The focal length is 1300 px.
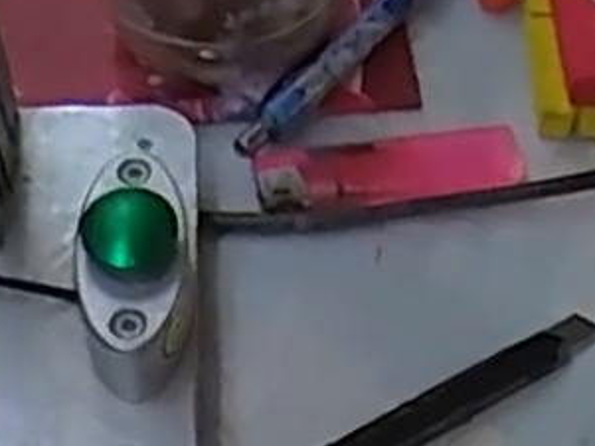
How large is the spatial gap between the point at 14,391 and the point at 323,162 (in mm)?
113

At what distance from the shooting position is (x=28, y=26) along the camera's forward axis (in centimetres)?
41.7

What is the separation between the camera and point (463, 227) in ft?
1.230

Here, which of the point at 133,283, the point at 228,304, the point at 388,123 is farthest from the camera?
the point at 388,123

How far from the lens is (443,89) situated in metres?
0.408

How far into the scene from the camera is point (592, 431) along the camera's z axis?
1.118 ft

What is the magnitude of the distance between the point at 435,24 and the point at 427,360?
12.3cm

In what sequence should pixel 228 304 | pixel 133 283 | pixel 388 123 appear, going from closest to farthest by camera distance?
pixel 133 283
pixel 228 304
pixel 388 123

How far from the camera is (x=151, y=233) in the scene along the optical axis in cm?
31.5

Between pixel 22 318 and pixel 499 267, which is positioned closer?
pixel 22 318

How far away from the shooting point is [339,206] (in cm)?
37.5

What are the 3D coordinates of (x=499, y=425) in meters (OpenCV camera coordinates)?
(0.052, 0.053, 0.338)

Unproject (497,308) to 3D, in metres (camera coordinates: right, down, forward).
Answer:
(0.055, 0.024, 0.359)

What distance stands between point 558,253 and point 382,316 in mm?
54

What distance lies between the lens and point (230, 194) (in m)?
0.377

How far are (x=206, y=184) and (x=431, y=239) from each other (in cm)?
6.7

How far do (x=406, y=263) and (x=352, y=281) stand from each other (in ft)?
0.053

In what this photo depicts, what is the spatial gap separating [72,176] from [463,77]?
12.7cm

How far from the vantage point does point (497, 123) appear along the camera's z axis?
1.294ft

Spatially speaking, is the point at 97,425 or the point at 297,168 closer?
the point at 97,425

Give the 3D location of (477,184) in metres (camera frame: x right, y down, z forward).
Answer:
(0.053, -0.011, 0.379)

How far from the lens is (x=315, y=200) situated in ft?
1.229
